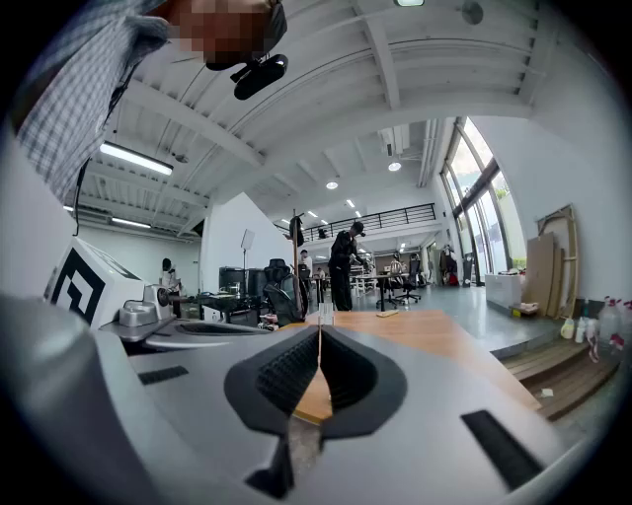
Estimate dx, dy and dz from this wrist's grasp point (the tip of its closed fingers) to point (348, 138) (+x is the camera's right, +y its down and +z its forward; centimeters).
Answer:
(33.7, -140.1, 137.4)

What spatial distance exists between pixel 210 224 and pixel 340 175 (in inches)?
204.38

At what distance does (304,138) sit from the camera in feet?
5.32

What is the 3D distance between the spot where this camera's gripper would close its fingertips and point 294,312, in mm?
1075

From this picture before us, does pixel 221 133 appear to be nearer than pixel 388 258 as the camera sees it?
Yes

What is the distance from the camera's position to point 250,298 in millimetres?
1686

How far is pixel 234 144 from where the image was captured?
152.2 centimetres

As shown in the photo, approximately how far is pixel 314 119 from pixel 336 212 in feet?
18.01

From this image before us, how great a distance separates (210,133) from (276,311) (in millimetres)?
2082

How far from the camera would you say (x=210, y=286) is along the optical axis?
8.391ft

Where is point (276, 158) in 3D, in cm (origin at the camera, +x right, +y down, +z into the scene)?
(-61.8, -134.1, 184.9)

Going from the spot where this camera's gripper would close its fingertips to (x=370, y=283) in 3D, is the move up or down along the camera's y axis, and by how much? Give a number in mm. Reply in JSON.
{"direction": "down", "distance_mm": 1157}

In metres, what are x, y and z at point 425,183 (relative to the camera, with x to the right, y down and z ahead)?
(4.341, -2.874, 5.089)

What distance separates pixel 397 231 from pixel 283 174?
5.07m

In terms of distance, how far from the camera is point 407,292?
3095mm

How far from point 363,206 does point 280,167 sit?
16.927 feet

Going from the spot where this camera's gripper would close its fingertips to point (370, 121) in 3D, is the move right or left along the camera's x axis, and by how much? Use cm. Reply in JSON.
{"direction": "right", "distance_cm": 55.7}

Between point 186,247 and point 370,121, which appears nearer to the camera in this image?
point 370,121

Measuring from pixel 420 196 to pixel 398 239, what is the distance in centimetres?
201.7

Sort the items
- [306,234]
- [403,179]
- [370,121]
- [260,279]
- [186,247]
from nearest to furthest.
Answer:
[370,121], [260,279], [186,247], [403,179], [306,234]

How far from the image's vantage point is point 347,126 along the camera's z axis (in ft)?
4.52

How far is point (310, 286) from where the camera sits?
4175 mm

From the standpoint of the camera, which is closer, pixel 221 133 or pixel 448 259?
pixel 221 133

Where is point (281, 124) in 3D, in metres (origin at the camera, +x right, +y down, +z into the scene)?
(-0.477, -1.621, 1.503)

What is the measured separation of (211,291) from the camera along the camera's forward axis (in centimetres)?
254.8

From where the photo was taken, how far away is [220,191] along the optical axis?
2.52 meters

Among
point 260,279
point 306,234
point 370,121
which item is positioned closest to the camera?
point 370,121
